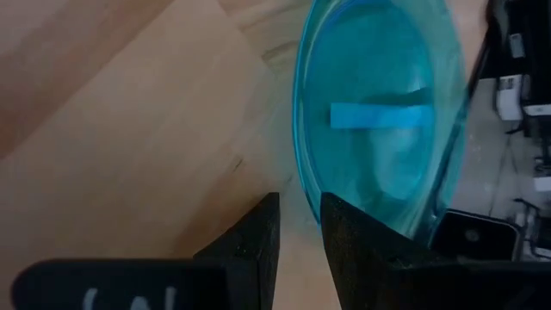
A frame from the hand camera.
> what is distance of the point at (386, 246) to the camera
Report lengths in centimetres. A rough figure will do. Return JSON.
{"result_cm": 6}
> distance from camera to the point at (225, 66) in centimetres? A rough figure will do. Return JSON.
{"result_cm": 10}
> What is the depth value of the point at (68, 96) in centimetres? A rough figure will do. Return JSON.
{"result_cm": 7}
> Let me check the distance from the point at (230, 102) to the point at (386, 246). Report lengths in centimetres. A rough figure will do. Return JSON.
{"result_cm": 7}
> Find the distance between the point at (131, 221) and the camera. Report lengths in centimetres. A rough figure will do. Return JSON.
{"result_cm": 8}
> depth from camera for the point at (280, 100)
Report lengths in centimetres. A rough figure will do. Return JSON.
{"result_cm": 11}
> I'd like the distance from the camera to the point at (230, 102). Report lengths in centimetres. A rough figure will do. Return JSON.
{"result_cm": 10}
